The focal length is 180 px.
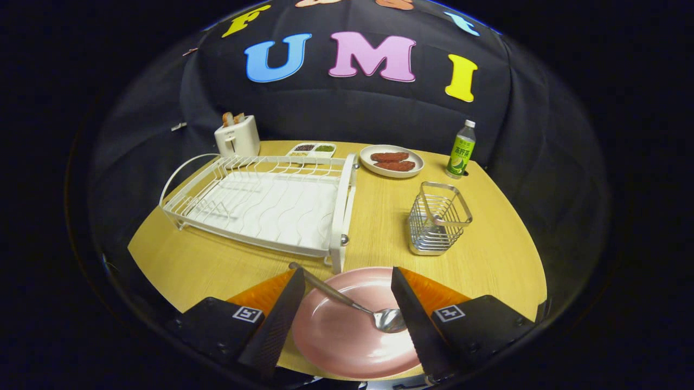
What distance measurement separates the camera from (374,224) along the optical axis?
0.335m

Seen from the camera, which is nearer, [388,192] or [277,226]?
[277,226]

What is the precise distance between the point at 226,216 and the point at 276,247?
197 millimetres

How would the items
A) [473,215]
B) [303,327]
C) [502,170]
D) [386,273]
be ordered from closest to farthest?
1. [303,327]
2. [386,273]
3. [473,215]
4. [502,170]

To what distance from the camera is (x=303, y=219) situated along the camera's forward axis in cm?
33.0

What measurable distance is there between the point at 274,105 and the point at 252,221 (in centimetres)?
62.3

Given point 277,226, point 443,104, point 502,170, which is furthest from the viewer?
point 502,170

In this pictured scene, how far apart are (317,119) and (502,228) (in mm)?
791

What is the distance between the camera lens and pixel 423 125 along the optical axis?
26.39 inches

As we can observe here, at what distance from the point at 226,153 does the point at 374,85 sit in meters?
0.617

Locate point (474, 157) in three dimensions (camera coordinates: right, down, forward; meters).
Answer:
(0.667, -0.277, 0.767)

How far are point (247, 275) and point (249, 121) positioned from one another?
1.743 feet

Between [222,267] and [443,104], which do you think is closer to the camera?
[222,267]

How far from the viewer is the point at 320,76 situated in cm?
52.9

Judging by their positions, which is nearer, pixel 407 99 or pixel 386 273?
pixel 386 273

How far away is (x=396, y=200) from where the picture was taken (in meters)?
0.398

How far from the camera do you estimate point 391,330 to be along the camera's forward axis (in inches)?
6.41

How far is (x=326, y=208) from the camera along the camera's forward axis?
1.163 feet

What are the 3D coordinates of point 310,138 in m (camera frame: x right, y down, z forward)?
(-0.182, -0.328, 0.732)

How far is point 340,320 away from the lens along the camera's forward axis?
178 millimetres

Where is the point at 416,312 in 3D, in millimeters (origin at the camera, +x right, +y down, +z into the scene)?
(36, 71, 77)

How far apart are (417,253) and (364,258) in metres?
0.089

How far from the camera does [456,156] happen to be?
45.5cm
